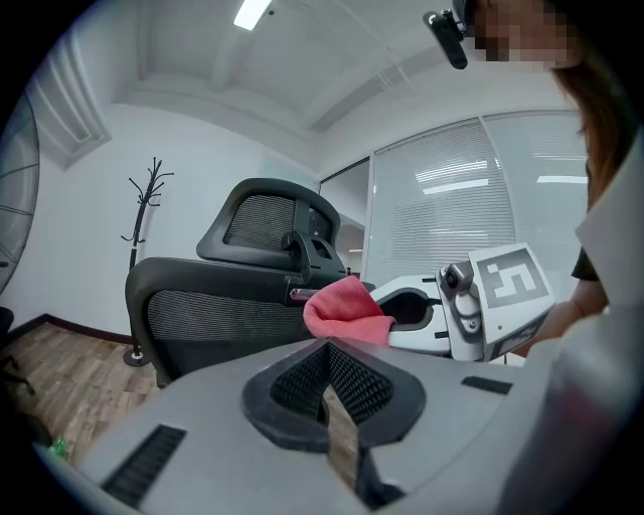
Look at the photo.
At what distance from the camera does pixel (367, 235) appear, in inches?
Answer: 53.6 in.
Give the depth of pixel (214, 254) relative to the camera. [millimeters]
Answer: 213 mm.
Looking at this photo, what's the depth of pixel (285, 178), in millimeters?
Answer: 1822 mm.
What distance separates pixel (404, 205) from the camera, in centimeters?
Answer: 113.5 cm.
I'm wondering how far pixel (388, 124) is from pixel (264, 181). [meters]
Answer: 1.896 m.
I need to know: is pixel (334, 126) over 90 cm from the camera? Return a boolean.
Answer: True
